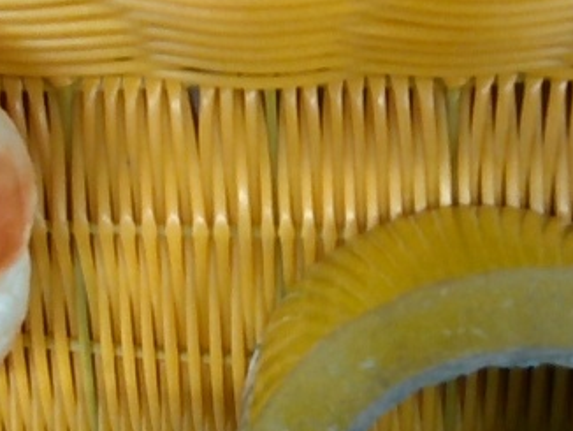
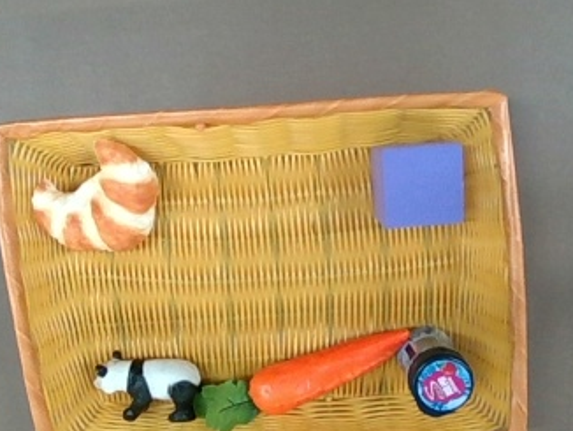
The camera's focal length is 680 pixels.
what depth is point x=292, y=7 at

about 57.4 cm

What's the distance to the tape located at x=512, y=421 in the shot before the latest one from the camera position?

about 17.2 cm

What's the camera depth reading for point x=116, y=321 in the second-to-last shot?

about 17.0 cm

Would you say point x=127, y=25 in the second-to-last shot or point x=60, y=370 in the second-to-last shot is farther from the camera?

point x=60, y=370 in the second-to-last shot

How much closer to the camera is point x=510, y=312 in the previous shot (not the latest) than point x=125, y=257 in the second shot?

47.4 cm

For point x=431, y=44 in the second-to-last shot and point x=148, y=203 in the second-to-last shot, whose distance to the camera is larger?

point x=148, y=203 in the second-to-last shot

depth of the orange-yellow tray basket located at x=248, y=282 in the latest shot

about 59.0 cm

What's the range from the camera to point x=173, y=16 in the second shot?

about 57.6 cm

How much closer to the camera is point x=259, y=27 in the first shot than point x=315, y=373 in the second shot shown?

43.4 cm

